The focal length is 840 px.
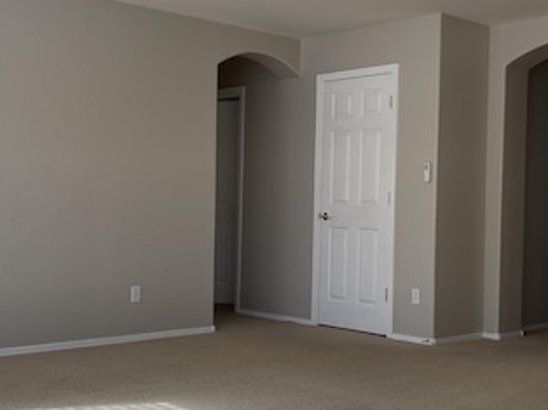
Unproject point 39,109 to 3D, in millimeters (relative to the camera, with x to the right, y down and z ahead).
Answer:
(-1608, -657, 5830)

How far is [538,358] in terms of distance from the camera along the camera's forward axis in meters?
5.85

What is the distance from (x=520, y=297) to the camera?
700 cm

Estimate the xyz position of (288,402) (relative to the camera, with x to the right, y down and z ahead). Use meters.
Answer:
(0.08, 1.04, 4.43)

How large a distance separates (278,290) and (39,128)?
280 centimetres

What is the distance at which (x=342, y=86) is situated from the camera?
23.5 feet

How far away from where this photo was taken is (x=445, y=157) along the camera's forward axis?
647 cm

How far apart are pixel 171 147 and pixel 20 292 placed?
1.62m

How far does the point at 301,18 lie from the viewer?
6.64 metres

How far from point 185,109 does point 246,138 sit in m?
1.43

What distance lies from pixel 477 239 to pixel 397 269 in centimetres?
71

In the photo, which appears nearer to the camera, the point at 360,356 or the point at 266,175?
the point at 360,356

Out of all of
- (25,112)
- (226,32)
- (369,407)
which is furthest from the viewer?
(226,32)

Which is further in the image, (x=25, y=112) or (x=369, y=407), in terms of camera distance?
(x=25, y=112)

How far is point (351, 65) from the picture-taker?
705 centimetres

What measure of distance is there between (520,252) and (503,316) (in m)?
0.56

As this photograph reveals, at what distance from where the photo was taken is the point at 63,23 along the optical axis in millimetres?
5939

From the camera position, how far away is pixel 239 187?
26.5ft

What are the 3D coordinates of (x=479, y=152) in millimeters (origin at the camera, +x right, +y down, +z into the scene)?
(1657, -421, 6745)

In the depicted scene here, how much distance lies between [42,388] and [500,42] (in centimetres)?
439

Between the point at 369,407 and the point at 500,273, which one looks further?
the point at 500,273

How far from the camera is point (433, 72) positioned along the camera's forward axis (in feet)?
21.1

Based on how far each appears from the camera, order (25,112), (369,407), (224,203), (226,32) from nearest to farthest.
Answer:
1. (369,407)
2. (25,112)
3. (226,32)
4. (224,203)
